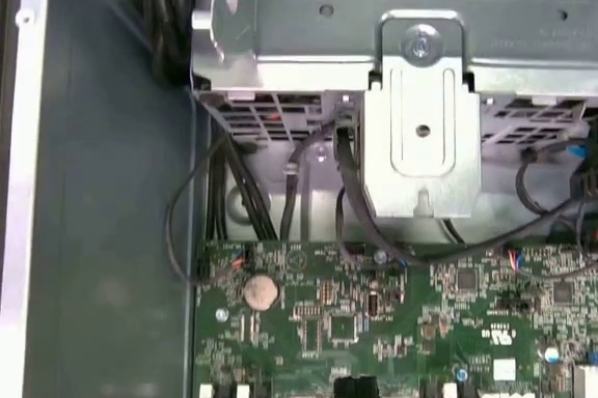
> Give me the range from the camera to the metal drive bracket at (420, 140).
Roughly 17.0 cm from the viewpoint.
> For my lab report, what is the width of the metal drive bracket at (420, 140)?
Around 4.8 cm, I'd say.
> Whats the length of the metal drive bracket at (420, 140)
I'd say 8.8 cm.
